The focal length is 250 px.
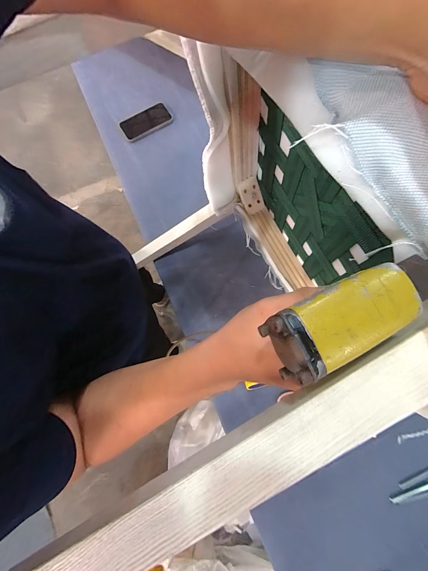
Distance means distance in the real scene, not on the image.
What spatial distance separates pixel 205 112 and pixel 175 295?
1.414ft

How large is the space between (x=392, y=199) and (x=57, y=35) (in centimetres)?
33.6

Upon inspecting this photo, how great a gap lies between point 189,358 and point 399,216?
0.759 ft

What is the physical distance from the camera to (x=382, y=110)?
181 millimetres

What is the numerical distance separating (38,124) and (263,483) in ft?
7.546

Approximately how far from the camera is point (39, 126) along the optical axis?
1.776 metres

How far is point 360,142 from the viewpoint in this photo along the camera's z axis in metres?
0.189

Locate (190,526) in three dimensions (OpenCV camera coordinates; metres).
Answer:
(-0.013, 0.143, 0.149)

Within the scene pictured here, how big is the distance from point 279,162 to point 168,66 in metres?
0.699

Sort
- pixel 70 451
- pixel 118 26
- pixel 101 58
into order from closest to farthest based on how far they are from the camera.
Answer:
pixel 118 26 < pixel 70 451 < pixel 101 58

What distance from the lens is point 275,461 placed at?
0.491 feet

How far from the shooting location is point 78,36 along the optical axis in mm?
261

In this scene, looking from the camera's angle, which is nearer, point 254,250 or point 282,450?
point 282,450

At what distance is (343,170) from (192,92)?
2.850 feet

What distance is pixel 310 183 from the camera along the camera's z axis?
39.6 centimetres

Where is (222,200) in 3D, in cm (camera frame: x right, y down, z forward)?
(2.6, -20.9, 63.4)

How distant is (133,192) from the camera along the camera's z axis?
80.8cm

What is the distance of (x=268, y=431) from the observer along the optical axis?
0.154m

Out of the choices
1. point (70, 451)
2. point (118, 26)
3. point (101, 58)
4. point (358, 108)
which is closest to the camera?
point (358, 108)

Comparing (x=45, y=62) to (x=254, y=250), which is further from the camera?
(x=254, y=250)

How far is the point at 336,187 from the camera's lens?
341 mm

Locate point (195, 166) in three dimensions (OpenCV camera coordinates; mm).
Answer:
(-49, -363, 791)

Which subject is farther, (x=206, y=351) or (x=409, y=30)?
(x=206, y=351)
